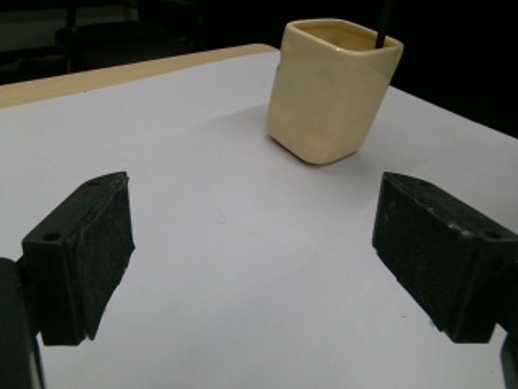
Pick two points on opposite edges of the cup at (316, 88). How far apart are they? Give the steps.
Real size ≈ 9.9 cm
Edges: (275, 73), (377, 110)
Apparent size = √((377 − 275)² + (110 − 73)²) = 109 px
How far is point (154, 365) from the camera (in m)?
0.184
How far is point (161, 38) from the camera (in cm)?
121.0
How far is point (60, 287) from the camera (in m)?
0.070
